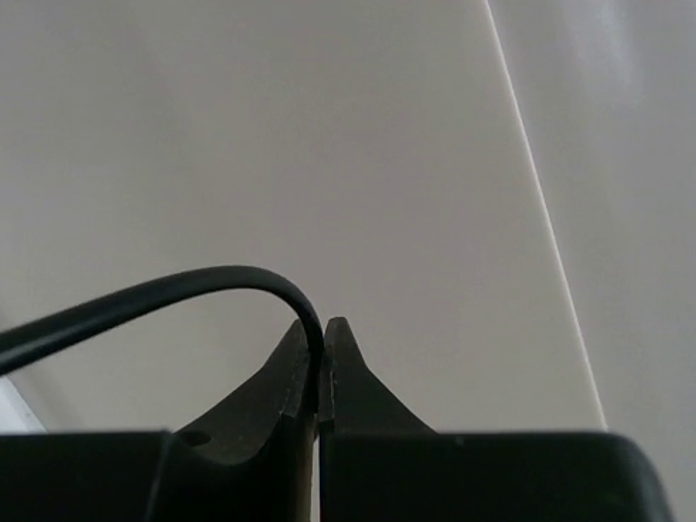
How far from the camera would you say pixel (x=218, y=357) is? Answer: approximately 0.548 meters
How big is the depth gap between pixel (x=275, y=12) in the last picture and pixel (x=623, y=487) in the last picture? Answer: approximately 0.382 meters
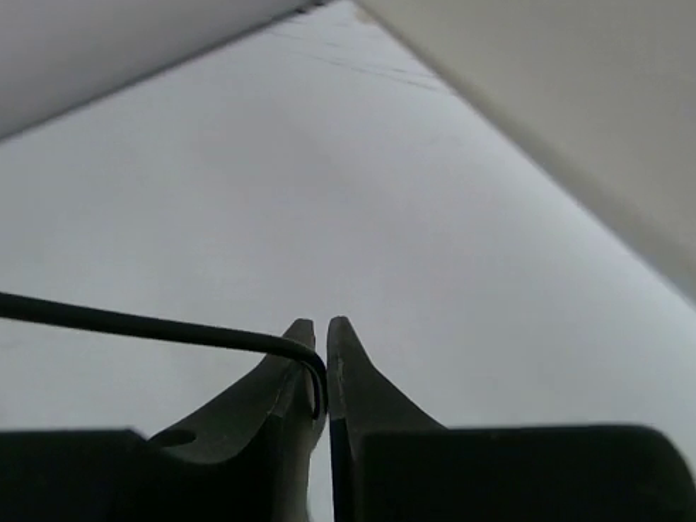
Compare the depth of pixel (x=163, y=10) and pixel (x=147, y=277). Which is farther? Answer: pixel (x=163, y=10)
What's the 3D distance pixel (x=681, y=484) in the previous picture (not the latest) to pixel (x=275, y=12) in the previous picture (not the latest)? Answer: approximately 0.583 meters
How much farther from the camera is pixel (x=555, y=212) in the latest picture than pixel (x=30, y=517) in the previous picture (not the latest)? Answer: 0.516 meters
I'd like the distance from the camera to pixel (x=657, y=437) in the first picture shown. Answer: approximately 0.542 meters
